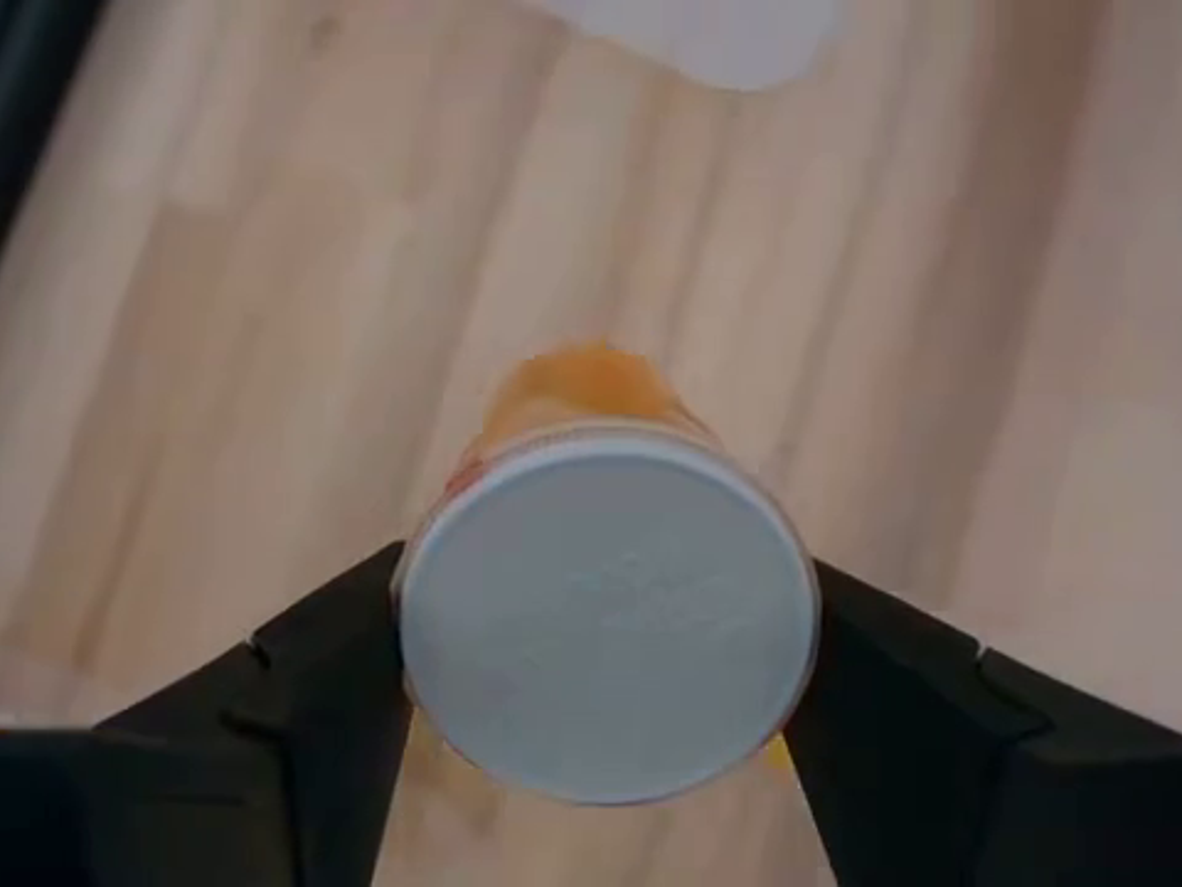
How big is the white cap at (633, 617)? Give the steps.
Real size ≈ 4.0 cm
Endpoints: (400, 617), (816, 617)
Size in the image = 816 − 400 = 416 px
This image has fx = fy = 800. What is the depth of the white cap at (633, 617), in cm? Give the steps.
Distance = focal length × real size / size in the image = 800 × 4.0 / 416 = 7.7 cm
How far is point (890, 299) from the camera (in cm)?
20.3
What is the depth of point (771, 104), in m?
0.214
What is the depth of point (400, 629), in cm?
8.2
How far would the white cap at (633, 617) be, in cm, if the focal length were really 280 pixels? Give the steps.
Distance = focal length × real size / size in the image = 280 × 4.0 / 416 = 2.7 cm
